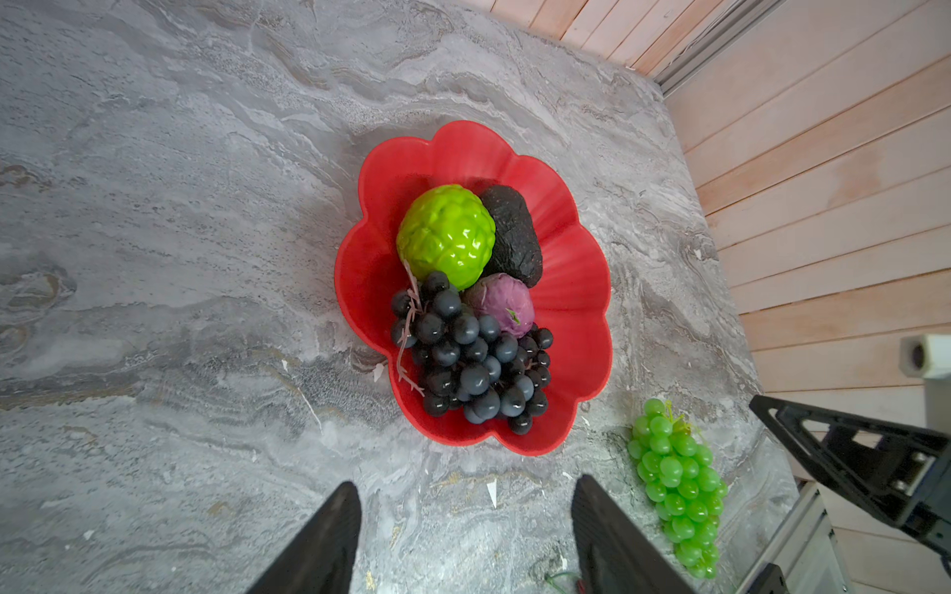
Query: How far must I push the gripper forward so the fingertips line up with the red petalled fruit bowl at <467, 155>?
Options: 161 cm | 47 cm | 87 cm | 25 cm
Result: 25 cm
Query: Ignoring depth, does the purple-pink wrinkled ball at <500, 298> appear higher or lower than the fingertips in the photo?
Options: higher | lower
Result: higher
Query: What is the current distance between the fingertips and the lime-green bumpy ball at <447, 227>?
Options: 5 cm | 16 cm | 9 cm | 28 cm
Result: 16 cm
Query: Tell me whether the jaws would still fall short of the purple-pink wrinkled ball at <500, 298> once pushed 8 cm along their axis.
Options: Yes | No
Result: Yes
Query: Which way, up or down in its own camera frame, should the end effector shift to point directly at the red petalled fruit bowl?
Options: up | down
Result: up
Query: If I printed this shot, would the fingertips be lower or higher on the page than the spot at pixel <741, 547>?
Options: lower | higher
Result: higher
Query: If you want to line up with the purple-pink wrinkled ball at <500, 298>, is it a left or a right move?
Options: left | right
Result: right
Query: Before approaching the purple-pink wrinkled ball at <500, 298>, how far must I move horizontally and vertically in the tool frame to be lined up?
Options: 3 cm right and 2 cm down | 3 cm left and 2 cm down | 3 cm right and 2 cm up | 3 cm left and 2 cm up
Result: 3 cm right and 2 cm down
